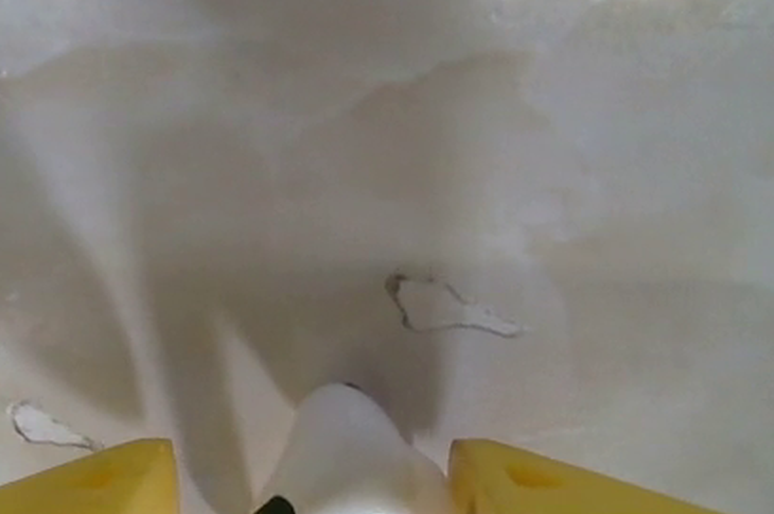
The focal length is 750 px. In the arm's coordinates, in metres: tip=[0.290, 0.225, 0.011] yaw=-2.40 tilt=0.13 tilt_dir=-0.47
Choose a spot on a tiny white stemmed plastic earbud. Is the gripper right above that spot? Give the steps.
Tiny white stemmed plastic earbud: at (343, 482)
Spot straight below the gripper: (313, 475)
Gap right in the image ≈ 0.004 m
Gap up in the image ≈ 0.006 m
Image right, in the arm's axes = (cos(yaw), sin(yaw)) = (cos(-2.40), sin(-2.40)) = (-0.737, -0.675)
Image up, in the arm's axes = (-sin(yaw), cos(yaw)) = (0.675, -0.737)
Move = gap right × image right + gap up × image up = 0.004 × (-0.737, -0.675) + 0.006 × (0.675, -0.737) = (0.001, -0.007) m
Target = tip + move = (0.290, 0.225) + (0.001, -0.007) = (0.291, 0.218) m
Distance to move = √(0.001² + (-0.007)²) = 0.007 m
Lined up (within 0.02 m)? 0.007 < 0.02, so yes
